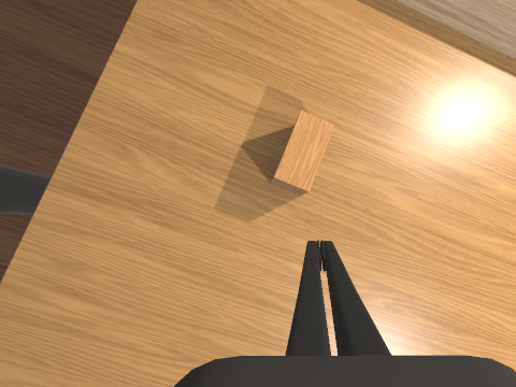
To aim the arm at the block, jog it 0.7 cm to the left and 1.6 cm up.
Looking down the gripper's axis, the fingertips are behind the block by 24.8 cm.
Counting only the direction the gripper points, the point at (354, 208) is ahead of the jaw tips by 30.2 cm.
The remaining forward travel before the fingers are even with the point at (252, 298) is 24.2 cm.
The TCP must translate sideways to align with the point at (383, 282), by 10.7 cm to the right.
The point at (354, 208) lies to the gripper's right.
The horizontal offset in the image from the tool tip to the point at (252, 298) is 7.6 cm to the left.
